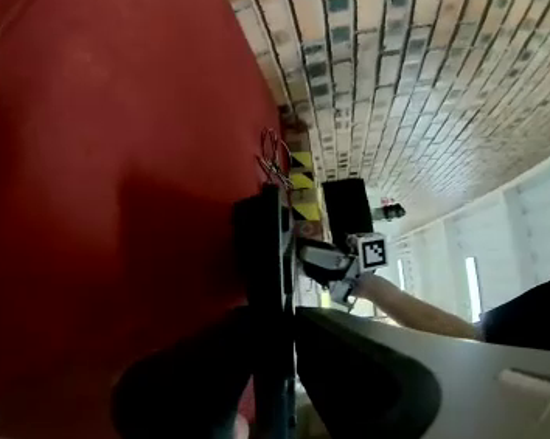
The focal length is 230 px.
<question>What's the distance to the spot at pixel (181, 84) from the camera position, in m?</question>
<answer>The spot at pixel (181, 84) sits about 0.174 meters away.</answer>
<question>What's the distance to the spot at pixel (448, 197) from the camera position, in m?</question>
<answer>The spot at pixel (448, 197) sits about 1.961 meters away.</answer>
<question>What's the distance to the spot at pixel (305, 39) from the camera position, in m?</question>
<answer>The spot at pixel (305, 39) sits about 0.409 meters away.</answer>
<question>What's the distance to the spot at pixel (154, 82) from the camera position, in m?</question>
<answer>The spot at pixel (154, 82) sits about 0.141 meters away.</answer>
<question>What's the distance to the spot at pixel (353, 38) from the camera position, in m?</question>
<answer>The spot at pixel (353, 38) sits about 0.403 meters away.</answer>
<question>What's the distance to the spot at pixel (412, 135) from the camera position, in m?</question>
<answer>The spot at pixel (412, 135) sits about 0.824 meters away.</answer>
